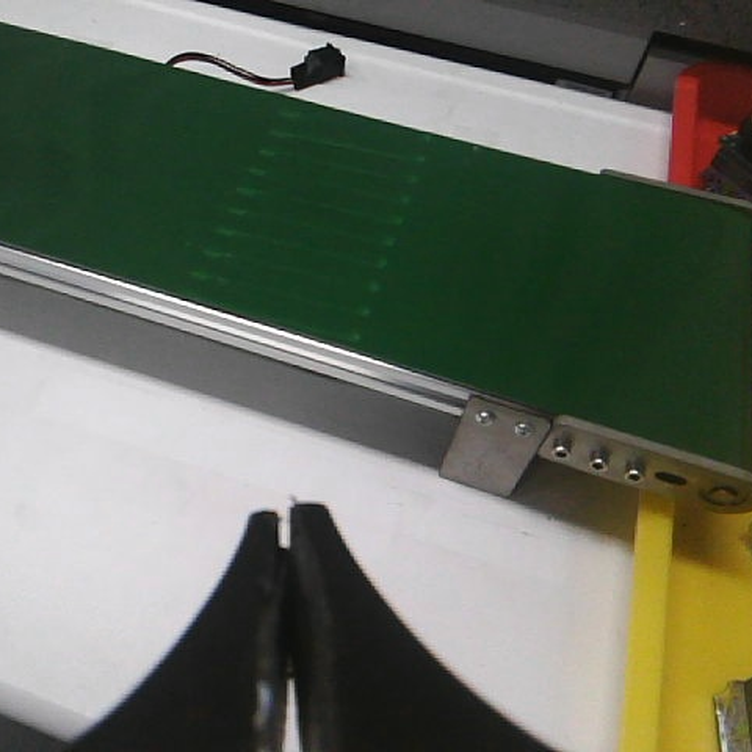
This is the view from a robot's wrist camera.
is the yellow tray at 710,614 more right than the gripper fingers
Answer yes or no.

Yes

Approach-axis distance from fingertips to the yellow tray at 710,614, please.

It's 17.4 cm.

